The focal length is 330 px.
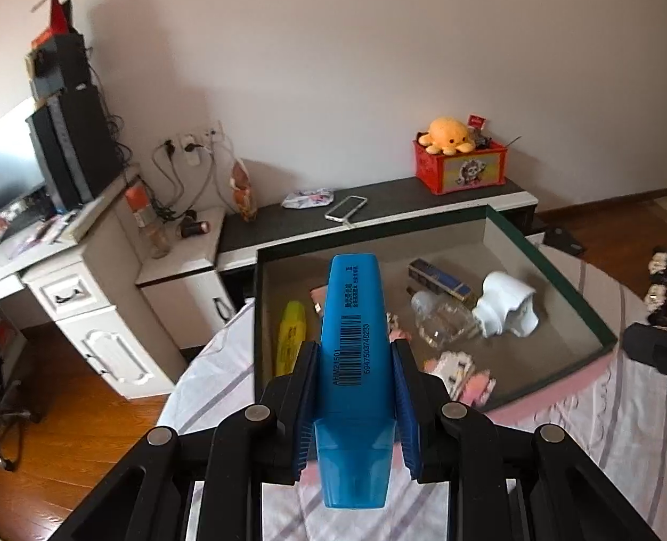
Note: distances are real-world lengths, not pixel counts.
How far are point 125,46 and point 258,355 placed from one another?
124.9 cm

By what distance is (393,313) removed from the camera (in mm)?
320

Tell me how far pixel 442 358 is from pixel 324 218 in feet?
3.006

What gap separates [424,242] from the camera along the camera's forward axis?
0.374 meters

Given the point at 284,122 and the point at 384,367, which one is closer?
the point at 384,367

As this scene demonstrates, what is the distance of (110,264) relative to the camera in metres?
0.824

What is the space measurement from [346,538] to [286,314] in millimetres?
212

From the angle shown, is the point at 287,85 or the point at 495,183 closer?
the point at 287,85

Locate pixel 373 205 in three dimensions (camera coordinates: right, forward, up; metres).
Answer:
(0.142, 1.149, 0.233)

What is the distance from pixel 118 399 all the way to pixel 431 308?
1.377 m

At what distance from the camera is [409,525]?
6.53 inches

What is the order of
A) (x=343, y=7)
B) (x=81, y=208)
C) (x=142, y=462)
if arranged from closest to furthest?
(x=142, y=462) → (x=81, y=208) → (x=343, y=7)

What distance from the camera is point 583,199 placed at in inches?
61.23

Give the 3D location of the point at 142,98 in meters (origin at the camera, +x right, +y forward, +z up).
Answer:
(-0.712, 0.935, 0.626)

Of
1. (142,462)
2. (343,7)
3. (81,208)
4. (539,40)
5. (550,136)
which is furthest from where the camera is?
(550,136)

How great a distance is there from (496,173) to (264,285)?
113.5cm

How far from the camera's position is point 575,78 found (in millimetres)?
1100

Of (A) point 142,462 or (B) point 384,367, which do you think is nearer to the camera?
(A) point 142,462

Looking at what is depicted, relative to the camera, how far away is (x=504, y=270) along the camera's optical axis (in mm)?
343

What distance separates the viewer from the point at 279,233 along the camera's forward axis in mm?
1093

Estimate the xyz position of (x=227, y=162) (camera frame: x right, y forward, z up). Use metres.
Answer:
(-0.402, 1.147, 0.404)

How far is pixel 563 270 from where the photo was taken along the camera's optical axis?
1.057 ft

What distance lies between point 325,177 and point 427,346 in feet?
3.562
